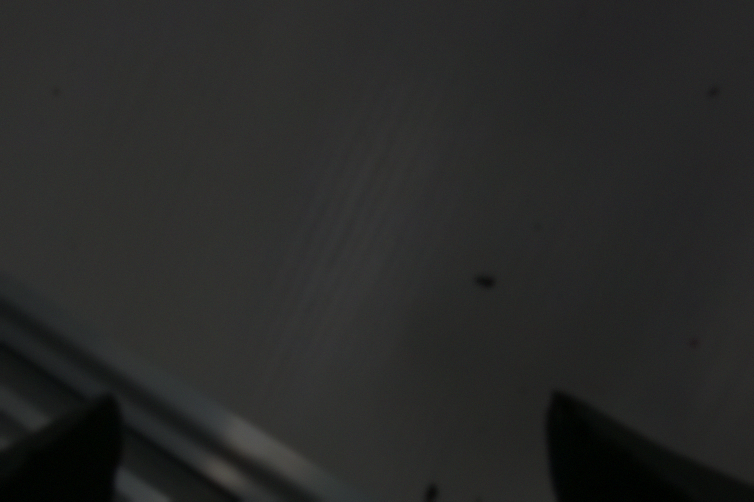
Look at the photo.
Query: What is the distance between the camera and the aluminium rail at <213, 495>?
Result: 10.2 inches
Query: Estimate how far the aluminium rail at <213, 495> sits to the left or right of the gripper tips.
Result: left 1.7 inches
